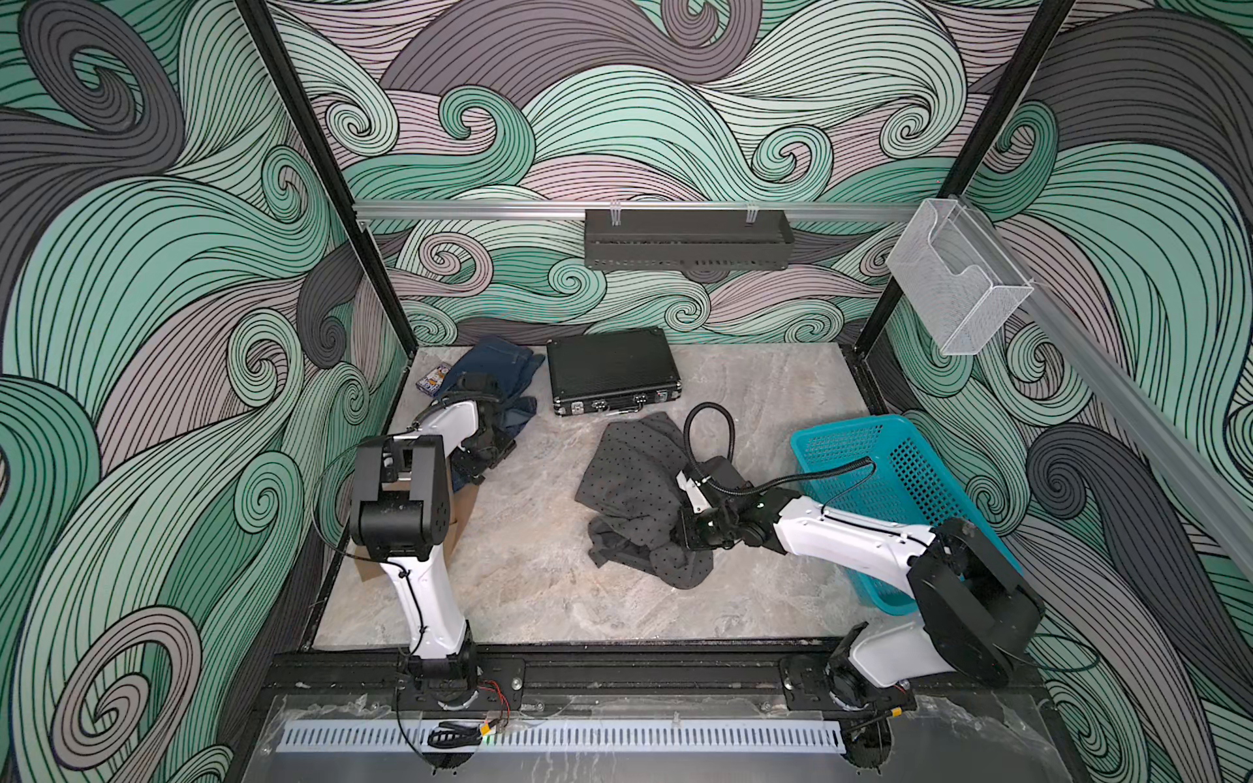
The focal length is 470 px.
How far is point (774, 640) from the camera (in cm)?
81.9
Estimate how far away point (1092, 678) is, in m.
0.681
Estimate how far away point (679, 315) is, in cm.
121.4
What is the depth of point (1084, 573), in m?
0.698
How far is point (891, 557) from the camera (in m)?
0.480
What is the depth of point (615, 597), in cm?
84.2
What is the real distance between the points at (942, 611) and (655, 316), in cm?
89.3
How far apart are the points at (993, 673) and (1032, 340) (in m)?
0.590
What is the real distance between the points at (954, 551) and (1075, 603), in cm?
42.4
